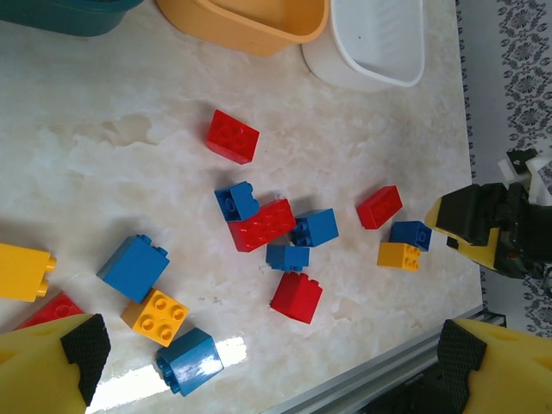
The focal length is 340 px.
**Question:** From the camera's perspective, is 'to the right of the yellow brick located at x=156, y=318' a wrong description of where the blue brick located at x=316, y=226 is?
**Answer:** no

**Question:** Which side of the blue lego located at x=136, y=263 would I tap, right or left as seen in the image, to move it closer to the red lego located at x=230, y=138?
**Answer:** left

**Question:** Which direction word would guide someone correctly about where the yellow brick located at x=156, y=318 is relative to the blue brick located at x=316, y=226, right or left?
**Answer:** left

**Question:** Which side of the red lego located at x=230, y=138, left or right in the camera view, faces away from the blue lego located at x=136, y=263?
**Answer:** right

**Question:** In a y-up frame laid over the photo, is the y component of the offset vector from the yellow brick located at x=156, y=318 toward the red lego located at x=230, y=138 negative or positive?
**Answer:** positive

